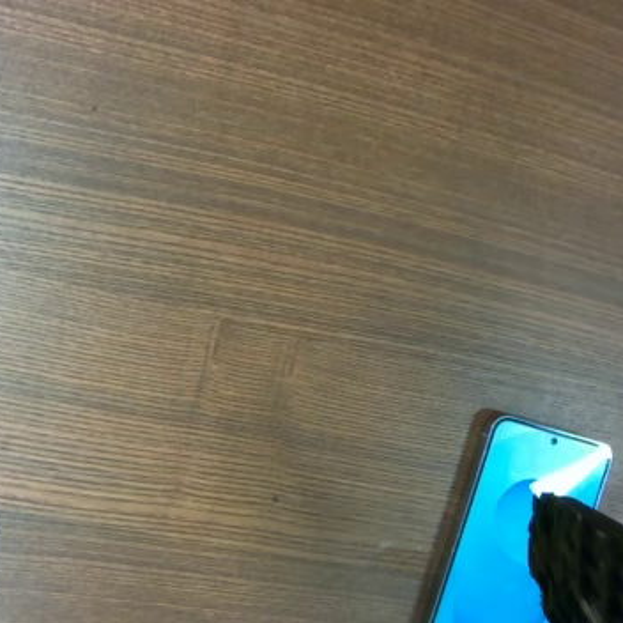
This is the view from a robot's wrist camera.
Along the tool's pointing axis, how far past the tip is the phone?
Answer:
Measured along the approach axis, the fingertips are short of the phone by 6.1 inches.
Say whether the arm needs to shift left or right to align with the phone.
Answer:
For alignment with the phone, the direction of travel is right.
